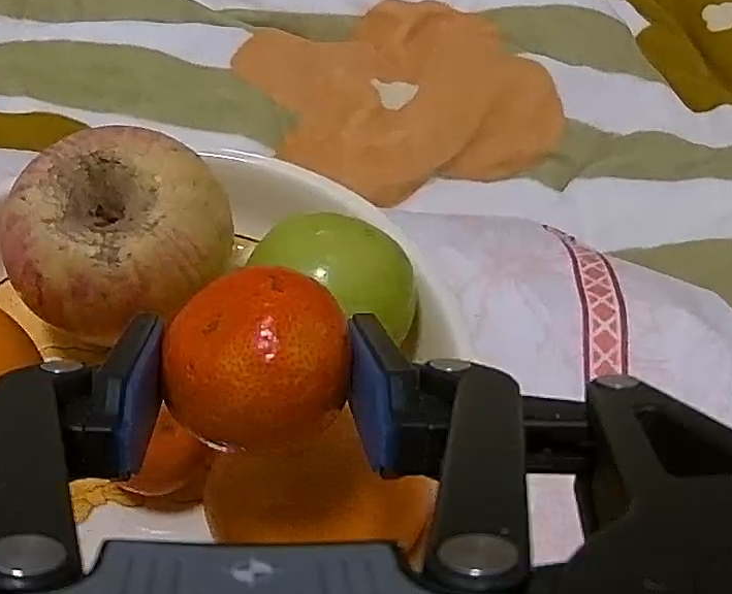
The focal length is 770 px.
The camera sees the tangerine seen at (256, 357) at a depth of 12.4 cm.
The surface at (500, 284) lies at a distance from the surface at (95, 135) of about 15.6 cm.
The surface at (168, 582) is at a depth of 5.9 cm.
